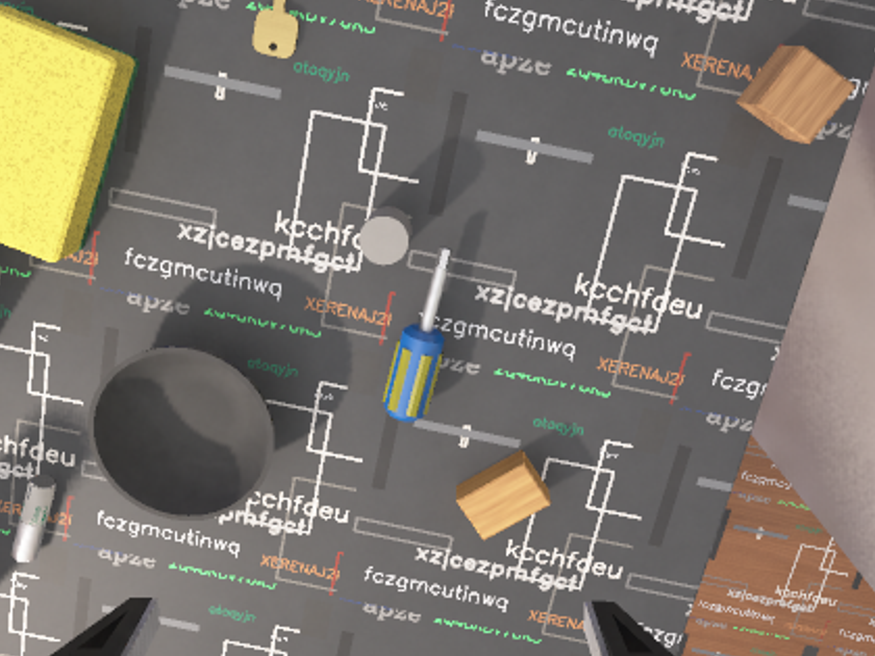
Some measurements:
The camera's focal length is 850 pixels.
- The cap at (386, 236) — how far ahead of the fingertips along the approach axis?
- 10.5 inches.
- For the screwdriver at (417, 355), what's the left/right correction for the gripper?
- Right: 0.2 inches.
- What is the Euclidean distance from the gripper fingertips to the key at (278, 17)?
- 12.7 inches.
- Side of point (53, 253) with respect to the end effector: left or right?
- Left.
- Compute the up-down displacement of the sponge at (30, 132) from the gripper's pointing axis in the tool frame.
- Up: 2.9 inches.
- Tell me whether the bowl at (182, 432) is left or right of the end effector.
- Left.
